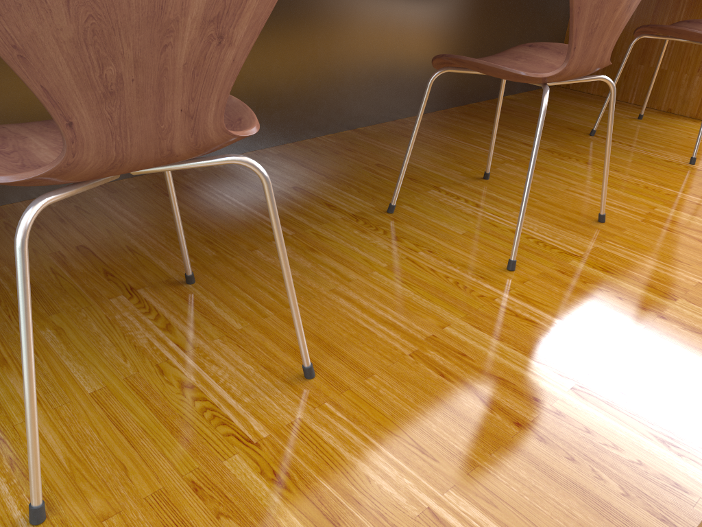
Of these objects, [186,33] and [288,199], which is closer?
[186,33]

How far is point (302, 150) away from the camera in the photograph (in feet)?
6.24

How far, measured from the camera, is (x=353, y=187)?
166 cm

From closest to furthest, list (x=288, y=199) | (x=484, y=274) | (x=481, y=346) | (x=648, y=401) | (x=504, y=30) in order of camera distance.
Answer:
(x=648, y=401) < (x=481, y=346) < (x=484, y=274) < (x=288, y=199) < (x=504, y=30)

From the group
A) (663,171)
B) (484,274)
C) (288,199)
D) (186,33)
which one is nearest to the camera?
(186,33)

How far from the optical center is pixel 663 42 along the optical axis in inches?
101

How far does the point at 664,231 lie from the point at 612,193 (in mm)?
242

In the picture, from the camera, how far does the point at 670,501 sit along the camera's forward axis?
2.58 ft

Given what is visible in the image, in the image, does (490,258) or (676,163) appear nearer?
(490,258)

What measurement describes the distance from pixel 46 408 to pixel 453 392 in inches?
23.6

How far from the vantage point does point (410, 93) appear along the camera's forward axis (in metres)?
2.27

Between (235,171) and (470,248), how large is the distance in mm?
717

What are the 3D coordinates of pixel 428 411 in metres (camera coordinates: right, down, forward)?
(0.12, 0.22, 0.91)

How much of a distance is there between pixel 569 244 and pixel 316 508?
3.11 feet

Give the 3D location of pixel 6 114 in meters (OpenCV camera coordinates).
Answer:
(-0.77, -0.33, 1.36)

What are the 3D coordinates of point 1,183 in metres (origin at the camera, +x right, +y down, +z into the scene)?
(-0.34, -0.08, 0.60)

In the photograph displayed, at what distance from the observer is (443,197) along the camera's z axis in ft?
5.36

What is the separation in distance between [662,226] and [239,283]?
1090 mm

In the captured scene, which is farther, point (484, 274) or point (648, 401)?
point (484, 274)

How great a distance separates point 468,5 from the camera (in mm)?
2295

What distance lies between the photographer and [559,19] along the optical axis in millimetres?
2764

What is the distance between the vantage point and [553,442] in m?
0.87

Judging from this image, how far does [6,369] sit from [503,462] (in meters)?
0.75
